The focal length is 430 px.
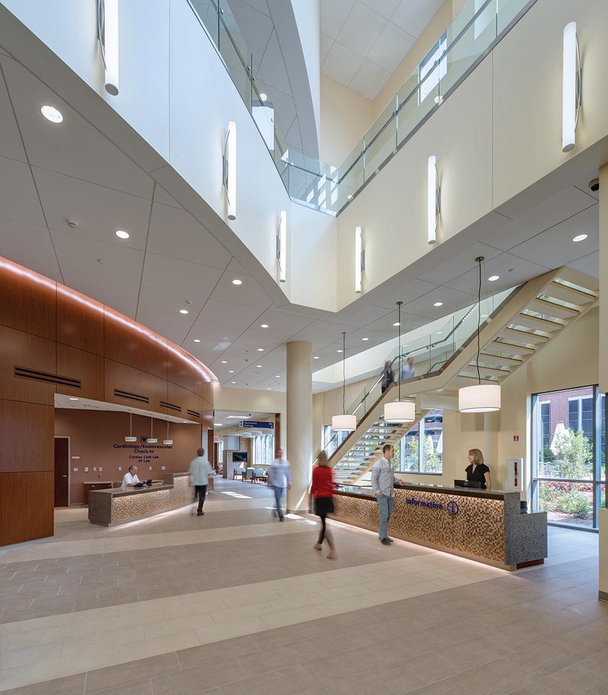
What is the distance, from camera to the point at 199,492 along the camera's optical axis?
11.9m

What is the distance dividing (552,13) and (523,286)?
458 centimetres

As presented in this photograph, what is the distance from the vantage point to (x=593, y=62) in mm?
4598

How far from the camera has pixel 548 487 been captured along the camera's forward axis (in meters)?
11.0

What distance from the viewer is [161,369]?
542 inches

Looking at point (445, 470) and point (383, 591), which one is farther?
point (445, 470)

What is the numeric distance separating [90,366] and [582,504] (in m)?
12.1

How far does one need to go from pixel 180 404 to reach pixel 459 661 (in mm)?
13339

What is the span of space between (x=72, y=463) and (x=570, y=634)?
1520cm

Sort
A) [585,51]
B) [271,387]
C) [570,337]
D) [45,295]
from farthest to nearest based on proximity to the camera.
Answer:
[271,387] > [570,337] > [45,295] > [585,51]

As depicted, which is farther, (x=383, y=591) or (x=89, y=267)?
(x=89, y=267)

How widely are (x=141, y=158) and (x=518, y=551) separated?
7.31 meters

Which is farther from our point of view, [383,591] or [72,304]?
[72,304]

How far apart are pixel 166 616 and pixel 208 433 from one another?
1972 cm

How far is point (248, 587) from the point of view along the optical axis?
5.46 m

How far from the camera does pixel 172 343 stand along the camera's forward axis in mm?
14500

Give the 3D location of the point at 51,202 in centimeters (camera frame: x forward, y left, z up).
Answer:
(549, 324, 187)

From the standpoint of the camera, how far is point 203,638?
157 inches

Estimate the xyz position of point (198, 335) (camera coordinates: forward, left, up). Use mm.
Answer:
(12148, 2995, 345)

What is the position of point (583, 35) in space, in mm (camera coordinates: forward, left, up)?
(4727, -3093, 3446)

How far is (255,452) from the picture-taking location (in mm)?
40156

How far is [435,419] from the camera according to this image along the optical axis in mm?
17188

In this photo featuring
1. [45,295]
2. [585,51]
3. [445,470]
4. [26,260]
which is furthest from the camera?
[445,470]
